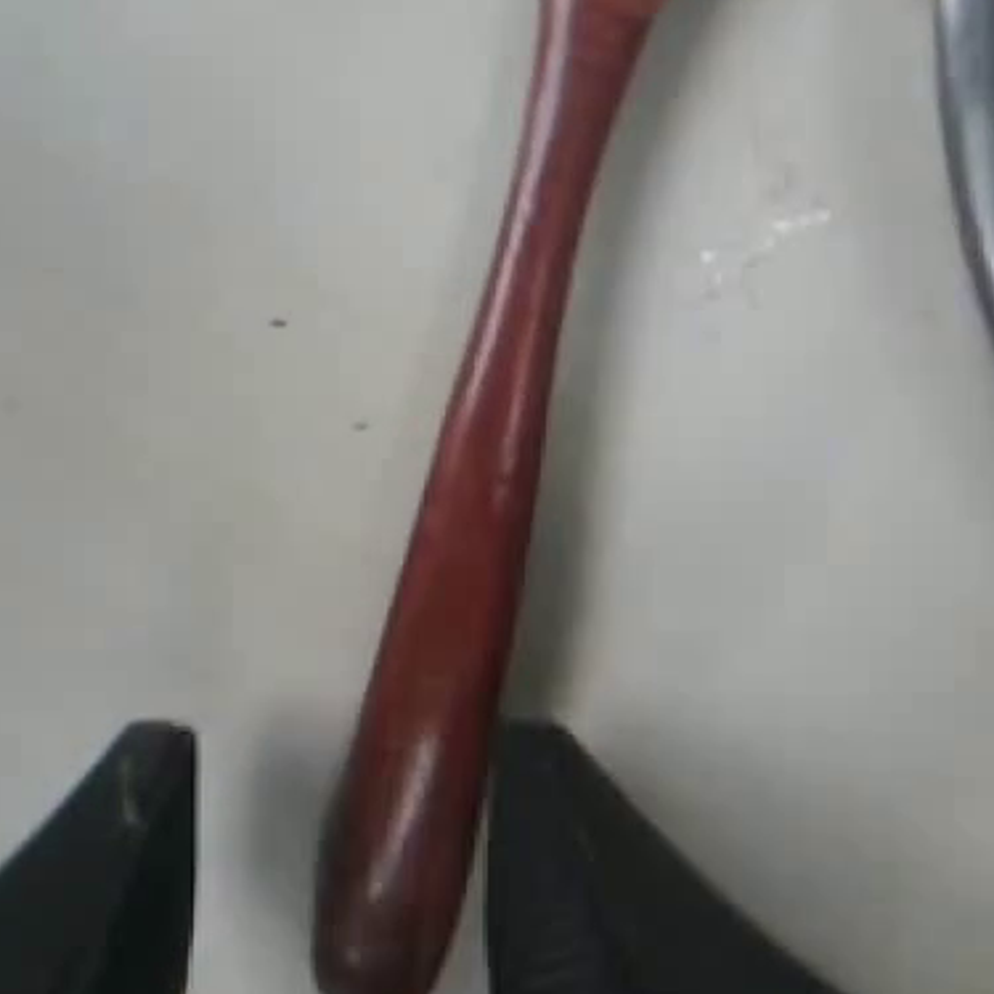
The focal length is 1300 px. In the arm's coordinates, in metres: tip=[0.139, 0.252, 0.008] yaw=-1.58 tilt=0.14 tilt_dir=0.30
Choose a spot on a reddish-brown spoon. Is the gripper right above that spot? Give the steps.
Reddish-brown spoon: pixel (409, 793)
Spot straight below the gripper: (355, 758)
Error right in the image ~ 0.005 m
Error up in the image ~ -0.003 m
Image right, in the arm's axes = (cos(yaw), sin(yaw)) = (cos(-1.58), sin(-1.58)) = (-0.009, -1.000)
Image up, in the arm's axes = (-sin(yaw), cos(yaw)) = (1.000, -0.009)
Move = error right * image right + error up * image up = 0.005 * (-0.009, -1.000) + (-0.003) * (1.000, -0.009) = (-0.003, -0.005) m
Target = tip + move = (0.139, 0.252) + (-0.003, -0.005) = (0.136, 0.247) m
Length of the move = sqrt((-0.003)**2 + (-0.005)**2) = 0.006 m
Lined up (within 0.02 m)? 0.006 < 0.02, so yes
